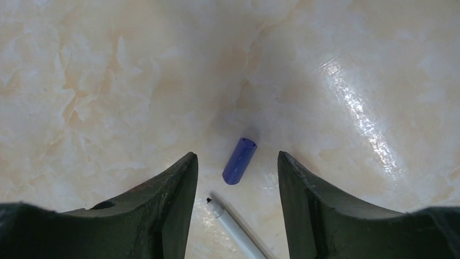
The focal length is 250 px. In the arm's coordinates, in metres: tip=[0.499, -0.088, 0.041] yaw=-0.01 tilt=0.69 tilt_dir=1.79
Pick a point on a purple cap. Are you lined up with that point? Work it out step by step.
Purple cap: at (243, 152)
Going straight down, the gripper lands at: (241, 151)
Offset right in the image ≈ 0.002 m
Offset up in the image ≈ -0.001 m
Image right, in the arm's axes = (cos(yaw), sin(yaw)) = (cos(-0.01), sin(-0.01)) = (1.000, -0.010)
Image up, in the arm's axes = (-sin(yaw), cos(yaw)) = (0.010, 1.000)
Move = offset right × image right + offset up × image up = 0.002 × (1.000, -0.010) + (-0.001) × (0.010, 1.000) = (0.002, -0.001) m
New position = tip + move = (0.499, -0.088) + (0.002, -0.001) = (0.501, -0.089) m
Length of the move = √(0.002² + (-0.001)²) = 0.002 m
Lined up (within 0.02 m)? 0.002 < 0.02, so yes
